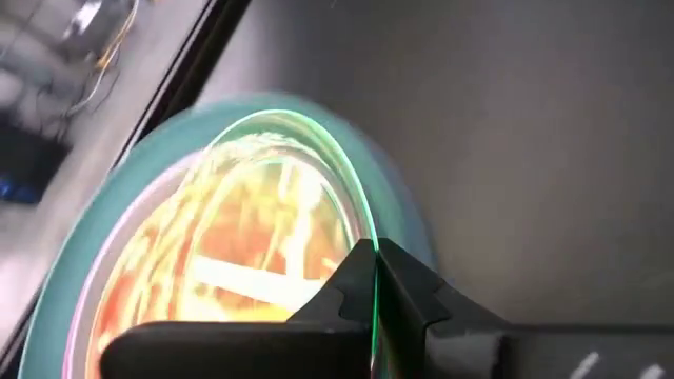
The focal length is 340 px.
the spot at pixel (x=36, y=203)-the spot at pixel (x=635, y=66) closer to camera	the spot at pixel (x=635, y=66)
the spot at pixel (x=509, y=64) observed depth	7.7 inches
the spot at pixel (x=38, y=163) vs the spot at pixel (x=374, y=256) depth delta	80.8 inches
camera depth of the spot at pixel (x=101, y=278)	8.7 inches
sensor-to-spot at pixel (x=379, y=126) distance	8.6 inches
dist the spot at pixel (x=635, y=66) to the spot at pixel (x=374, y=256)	6.9 inches
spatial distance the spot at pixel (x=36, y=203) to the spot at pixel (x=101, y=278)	97.2 inches
